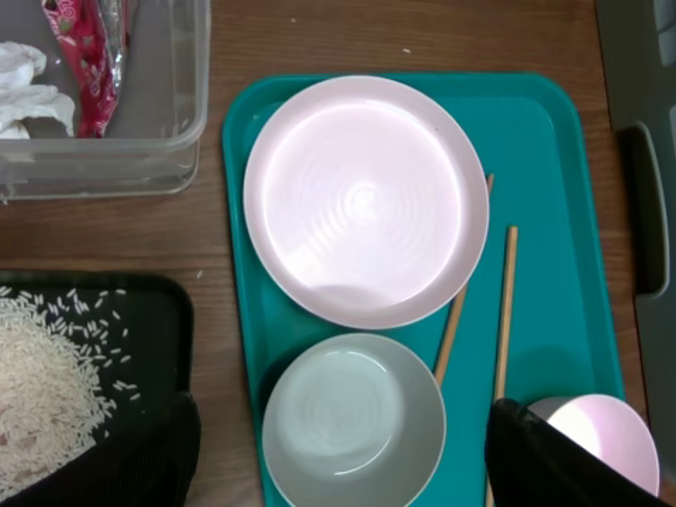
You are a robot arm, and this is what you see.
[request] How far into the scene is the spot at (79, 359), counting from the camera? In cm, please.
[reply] I'd say 29.2cm.
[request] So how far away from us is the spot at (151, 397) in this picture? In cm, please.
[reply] Maybe 30.2cm.
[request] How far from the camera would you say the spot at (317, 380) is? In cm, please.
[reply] Close to 32.4cm.
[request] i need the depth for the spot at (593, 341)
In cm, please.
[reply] About 39.0cm.
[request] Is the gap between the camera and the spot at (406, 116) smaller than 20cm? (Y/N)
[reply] N
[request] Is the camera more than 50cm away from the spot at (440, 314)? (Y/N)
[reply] N
